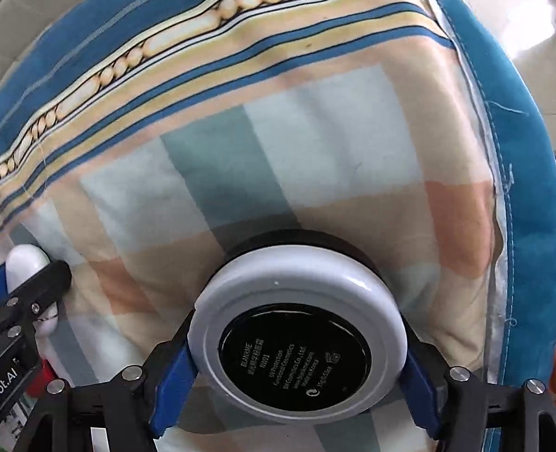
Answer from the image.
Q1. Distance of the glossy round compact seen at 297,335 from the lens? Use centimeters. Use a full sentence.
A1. The range from the camera to the glossy round compact seen at 297,335 is 8.0 cm.

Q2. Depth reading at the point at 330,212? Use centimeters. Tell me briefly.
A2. The point at 330,212 is at a depth of 9.5 cm.

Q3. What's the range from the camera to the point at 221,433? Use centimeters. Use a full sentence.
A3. The point at 221,433 lies at roughly 13.3 cm from the camera.

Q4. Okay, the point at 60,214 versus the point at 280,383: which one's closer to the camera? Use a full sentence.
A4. In the depth comparison of the point at 60,214 and the point at 280,383, the closer one is the point at 280,383.

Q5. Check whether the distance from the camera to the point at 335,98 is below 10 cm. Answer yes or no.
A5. yes

